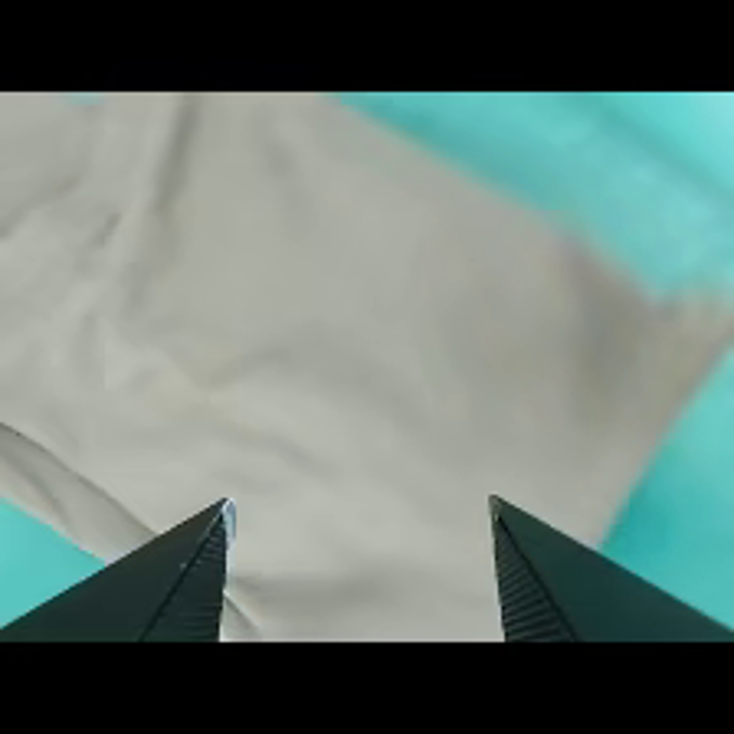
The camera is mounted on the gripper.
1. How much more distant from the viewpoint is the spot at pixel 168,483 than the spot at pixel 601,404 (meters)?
0.061 m
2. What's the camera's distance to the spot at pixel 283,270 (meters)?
0.379 m
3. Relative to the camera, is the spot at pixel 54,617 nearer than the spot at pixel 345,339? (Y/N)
Y
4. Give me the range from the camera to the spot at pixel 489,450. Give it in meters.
0.345 m
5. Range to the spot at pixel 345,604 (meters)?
0.361 m
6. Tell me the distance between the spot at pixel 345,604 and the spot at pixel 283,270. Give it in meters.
0.168 m
